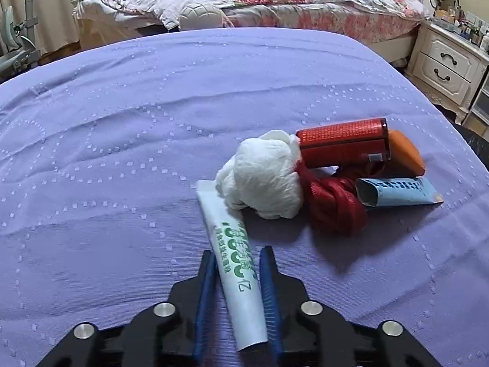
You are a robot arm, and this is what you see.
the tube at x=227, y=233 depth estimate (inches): 4.8
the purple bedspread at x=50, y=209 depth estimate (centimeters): 14.0
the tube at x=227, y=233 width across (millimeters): 15
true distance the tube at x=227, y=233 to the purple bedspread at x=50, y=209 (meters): 0.116
